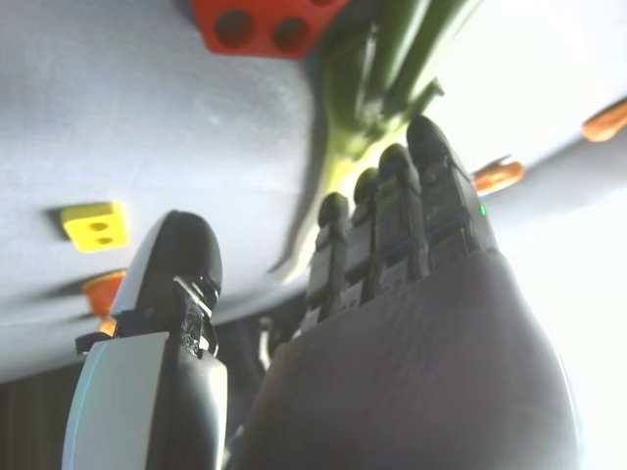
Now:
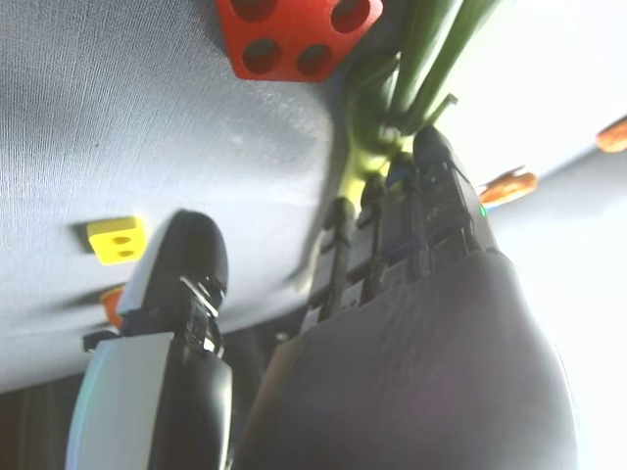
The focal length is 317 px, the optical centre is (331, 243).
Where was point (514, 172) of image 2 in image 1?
[501, 161]
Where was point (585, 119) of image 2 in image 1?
[571, 107]
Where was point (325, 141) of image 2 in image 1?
[307, 123]
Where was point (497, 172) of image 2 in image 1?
[483, 161]
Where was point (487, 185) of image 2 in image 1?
[474, 174]
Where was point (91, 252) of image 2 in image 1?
[68, 239]
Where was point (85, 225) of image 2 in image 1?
[60, 211]
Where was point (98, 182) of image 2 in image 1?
[70, 165]
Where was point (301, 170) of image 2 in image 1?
[283, 155]
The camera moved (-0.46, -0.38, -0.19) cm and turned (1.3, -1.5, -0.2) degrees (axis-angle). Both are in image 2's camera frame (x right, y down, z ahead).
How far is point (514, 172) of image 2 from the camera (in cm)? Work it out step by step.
In image 1: (501, 161)
Lens distortion: small
With the camera's turn undone = (501, 161) rotated by (-1.3, 1.5, 0.2) degrees = (511, 168)
Disparity in y = 168 - 172 = -4 px, too small to triangulate
Depth by eye ~ 36.2 cm
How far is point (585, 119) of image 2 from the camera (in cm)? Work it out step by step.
In image 1: (571, 107)
Lens distortion: small
With the camera's turn undone = (571, 107) rotated by (-1.3, 1.5, 0.2) degrees = (582, 114)
Disparity in y = 114 - 119 = -5 px, too small to triangulate
Depth by eye ~ 28.4 cm
